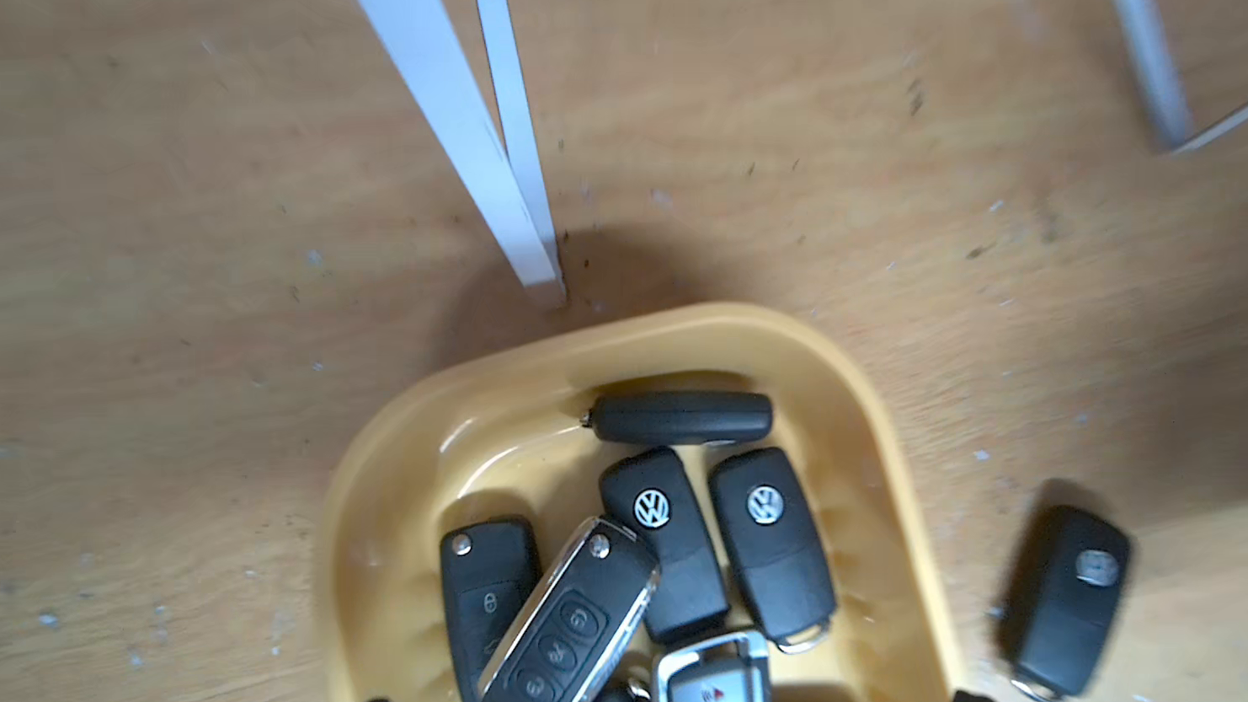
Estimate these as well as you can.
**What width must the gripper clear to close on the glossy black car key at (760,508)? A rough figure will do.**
0.03m

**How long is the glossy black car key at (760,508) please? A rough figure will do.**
0.07m

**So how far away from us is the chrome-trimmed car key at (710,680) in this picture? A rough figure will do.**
0.19m

